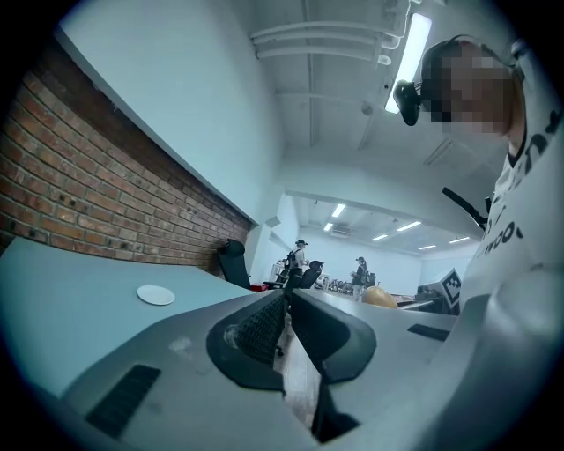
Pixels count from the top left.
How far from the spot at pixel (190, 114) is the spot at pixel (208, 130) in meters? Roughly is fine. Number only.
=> 0.18
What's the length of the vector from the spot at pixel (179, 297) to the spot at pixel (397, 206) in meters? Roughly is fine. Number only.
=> 2.77
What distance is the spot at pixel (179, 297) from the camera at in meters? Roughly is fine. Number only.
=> 0.45
